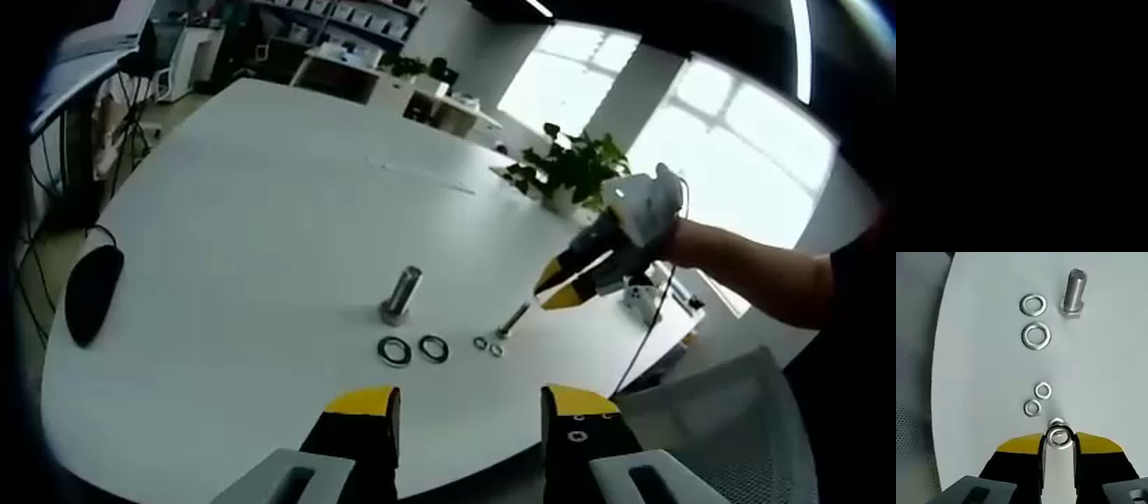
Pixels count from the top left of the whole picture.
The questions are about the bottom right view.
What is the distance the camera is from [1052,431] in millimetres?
127

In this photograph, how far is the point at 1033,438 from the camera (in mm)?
106

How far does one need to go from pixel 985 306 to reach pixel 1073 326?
122 mm

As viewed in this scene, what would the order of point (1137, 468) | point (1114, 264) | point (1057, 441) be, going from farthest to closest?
point (1114, 264) > point (1137, 468) > point (1057, 441)

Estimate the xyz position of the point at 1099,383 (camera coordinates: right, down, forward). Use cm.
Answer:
(8.7, 0.8, 20.3)

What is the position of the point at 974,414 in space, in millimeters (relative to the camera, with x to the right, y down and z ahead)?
(-54, 42, 210)

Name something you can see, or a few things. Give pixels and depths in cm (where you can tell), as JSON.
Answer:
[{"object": "small threaded stud", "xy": [1056, 424]}, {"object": "large bolt", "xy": [1072, 293], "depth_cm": 18.8}]

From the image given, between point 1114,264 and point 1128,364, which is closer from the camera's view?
point 1128,364

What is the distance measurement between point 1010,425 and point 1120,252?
1.099 feet

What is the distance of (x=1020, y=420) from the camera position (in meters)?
0.203

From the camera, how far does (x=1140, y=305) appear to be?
0.732 feet

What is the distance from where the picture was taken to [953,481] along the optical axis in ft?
0.633

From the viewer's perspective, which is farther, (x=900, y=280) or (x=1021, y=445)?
(x=900, y=280)

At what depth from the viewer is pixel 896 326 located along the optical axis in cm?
21.0

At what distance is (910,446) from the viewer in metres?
0.200

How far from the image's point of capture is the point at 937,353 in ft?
0.772

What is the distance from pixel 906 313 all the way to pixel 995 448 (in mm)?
213

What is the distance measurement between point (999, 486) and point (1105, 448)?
0.183 feet
